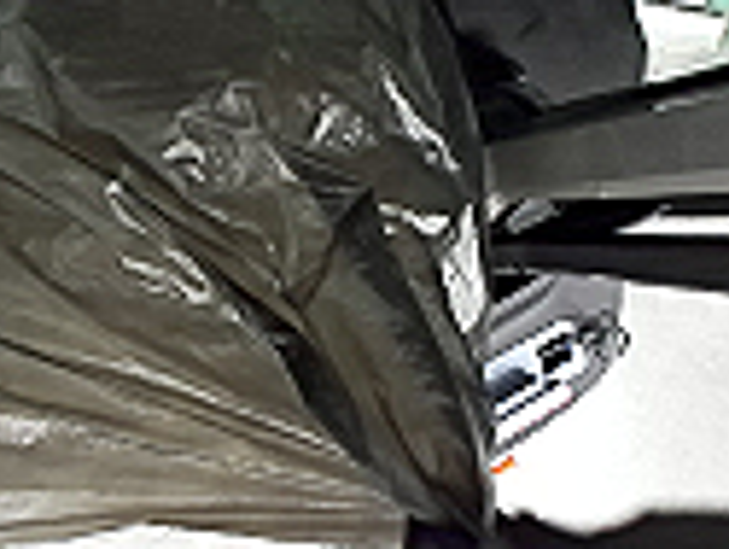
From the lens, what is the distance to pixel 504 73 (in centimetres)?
45.4

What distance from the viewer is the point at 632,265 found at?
0.229m

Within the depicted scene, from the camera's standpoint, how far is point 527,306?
49.3cm

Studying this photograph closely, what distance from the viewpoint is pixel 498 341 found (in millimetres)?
494

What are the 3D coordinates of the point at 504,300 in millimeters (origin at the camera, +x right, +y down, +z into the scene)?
(124, 23, 474)

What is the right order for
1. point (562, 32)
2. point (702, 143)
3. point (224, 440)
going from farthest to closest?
1. point (562, 32)
2. point (702, 143)
3. point (224, 440)

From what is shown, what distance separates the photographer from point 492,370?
0.497m

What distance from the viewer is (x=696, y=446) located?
1.391m

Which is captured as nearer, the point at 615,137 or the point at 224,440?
the point at 224,440

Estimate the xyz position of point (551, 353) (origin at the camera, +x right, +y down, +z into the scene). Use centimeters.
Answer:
(18.1, 7.7, 51.8)

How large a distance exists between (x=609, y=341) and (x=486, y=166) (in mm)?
365

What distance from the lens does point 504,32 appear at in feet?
1.669

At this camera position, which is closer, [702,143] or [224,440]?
[224,440]

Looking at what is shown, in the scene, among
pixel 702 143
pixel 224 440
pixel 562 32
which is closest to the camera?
pixel 224 440

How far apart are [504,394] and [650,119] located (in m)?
0.344

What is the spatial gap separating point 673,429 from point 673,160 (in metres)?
1.405

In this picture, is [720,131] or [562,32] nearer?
[720,131]

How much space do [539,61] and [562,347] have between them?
282mm

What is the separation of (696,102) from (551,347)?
37.3 cm

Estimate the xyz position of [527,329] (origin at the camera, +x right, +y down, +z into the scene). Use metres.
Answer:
(0.154, 0.052, 0.504)

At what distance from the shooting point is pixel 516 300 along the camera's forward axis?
47.6 centimetres

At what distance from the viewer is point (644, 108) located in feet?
0.646

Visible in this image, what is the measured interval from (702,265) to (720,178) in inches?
1.70
